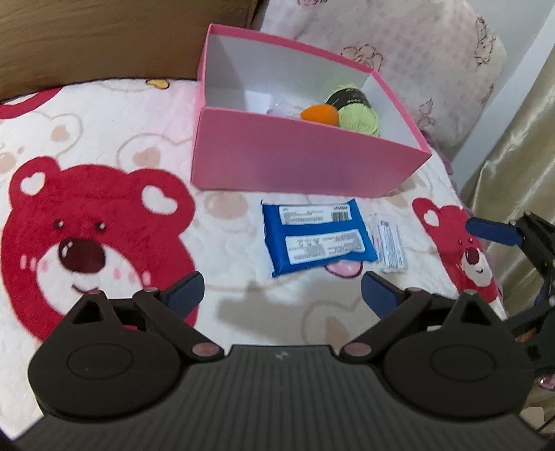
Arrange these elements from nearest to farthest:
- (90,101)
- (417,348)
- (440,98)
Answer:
(417,348), (90,101), (440,98)

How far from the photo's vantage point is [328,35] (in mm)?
356

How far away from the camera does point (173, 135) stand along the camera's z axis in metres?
0.30

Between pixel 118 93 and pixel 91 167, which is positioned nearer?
pixel 91 167

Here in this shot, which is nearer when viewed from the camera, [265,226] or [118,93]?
[265,226]

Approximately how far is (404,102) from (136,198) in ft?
1.75

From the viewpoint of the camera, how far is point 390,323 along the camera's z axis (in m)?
0.07

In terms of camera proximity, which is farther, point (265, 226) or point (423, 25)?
point (423, 25)

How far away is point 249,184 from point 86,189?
189 millimetres

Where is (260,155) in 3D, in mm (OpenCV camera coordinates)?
(-19, -57, 246)

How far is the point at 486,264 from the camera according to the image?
386 millimetres

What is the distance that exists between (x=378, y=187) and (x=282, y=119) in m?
0.20

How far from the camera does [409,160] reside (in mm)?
296

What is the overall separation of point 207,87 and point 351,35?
0.872 feet

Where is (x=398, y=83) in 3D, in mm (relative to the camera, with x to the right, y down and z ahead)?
(244, -271, 447)

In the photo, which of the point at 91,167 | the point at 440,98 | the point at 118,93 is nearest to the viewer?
the point at 91,167

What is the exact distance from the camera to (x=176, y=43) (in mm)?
297

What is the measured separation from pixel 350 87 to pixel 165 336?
1.392 ft

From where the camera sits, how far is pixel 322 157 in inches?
10.40

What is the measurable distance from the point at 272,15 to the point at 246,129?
0.28m

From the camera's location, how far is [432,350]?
0.173 ft

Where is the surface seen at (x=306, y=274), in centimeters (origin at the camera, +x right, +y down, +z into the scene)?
(2.8, 6.5, 27.1)

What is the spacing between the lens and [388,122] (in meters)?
0.37
